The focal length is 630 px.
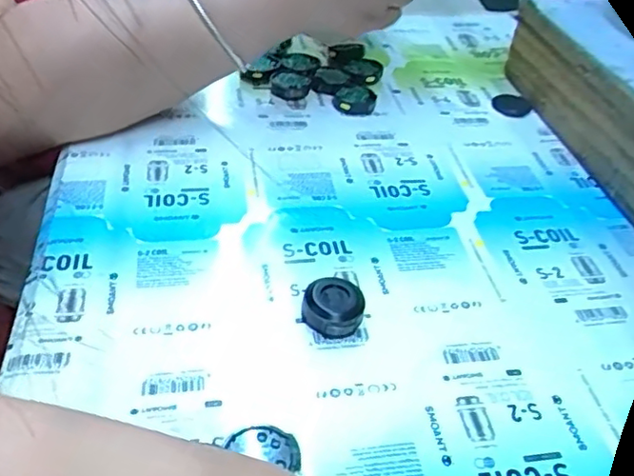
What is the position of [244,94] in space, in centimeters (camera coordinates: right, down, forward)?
(-5.5, -10.8, 47.3)

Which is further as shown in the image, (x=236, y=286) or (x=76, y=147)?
(x=76, y=147)

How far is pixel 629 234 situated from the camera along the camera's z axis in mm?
380

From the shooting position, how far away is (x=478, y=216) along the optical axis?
38.1cm

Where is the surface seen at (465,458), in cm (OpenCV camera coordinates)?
(6.0, 9.0, 25.6)

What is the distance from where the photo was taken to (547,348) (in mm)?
304

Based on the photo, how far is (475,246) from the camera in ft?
1.186

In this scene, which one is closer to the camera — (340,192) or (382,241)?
(382,241)

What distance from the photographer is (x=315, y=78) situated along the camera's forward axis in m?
0.483

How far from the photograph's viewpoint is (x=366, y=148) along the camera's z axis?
16.85 inches

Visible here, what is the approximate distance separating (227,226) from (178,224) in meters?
0.028

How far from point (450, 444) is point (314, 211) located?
0.530 ft

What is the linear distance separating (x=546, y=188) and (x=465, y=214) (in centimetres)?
7.4

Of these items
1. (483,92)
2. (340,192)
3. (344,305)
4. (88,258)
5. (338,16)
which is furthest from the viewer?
(483,92)

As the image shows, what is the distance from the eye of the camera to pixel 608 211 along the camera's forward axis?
1.293 ft

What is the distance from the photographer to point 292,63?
498 mm

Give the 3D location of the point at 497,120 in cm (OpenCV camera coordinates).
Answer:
(13.7, -8.9, 47.9)

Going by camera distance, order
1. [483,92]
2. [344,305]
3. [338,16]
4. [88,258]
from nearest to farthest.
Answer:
[344,305]
[88,258]
[338,16]
[483,92]

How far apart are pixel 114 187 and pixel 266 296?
12.7 cm

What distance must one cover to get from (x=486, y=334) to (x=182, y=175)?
0.671 ft

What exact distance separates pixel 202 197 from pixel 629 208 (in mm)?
260

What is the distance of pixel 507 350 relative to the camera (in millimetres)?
299
